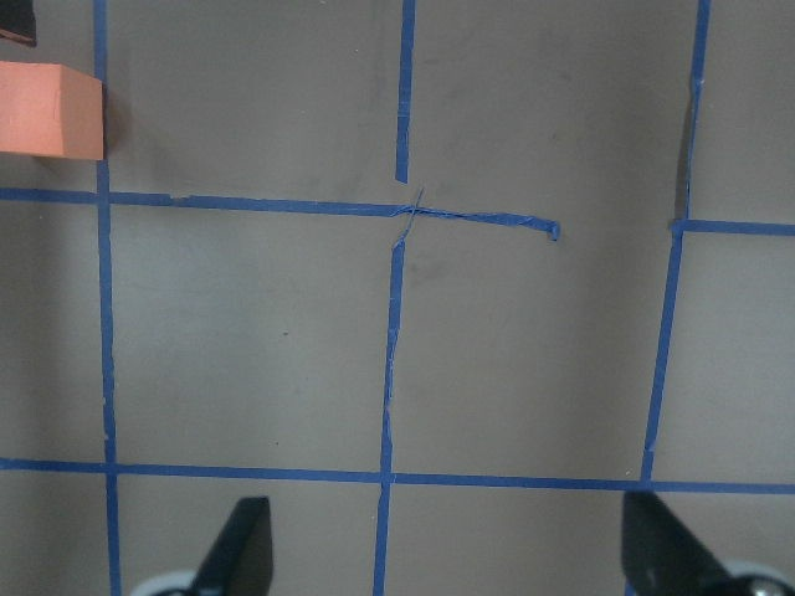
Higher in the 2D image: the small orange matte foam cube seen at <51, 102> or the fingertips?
The small orange matte foam cube seen at <51, 102>
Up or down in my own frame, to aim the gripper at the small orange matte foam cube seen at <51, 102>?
Up
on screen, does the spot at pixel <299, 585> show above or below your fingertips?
Below
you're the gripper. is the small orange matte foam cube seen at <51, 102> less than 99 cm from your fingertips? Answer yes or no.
Yes
